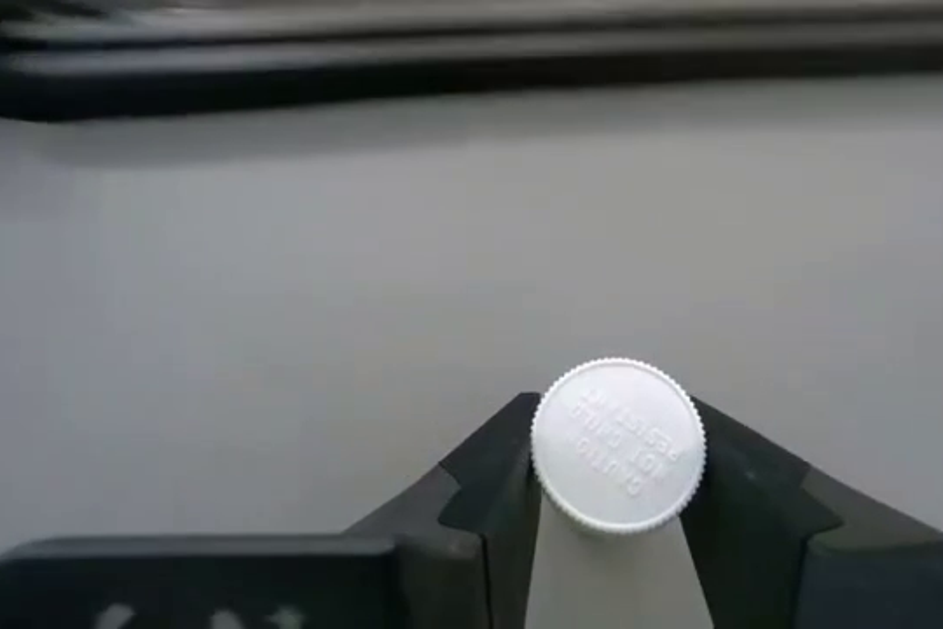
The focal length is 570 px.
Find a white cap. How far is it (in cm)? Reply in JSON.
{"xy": [619, 444], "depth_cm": 8.5}
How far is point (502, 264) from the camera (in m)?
0.161
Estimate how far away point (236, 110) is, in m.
0.175
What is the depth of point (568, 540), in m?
0.134
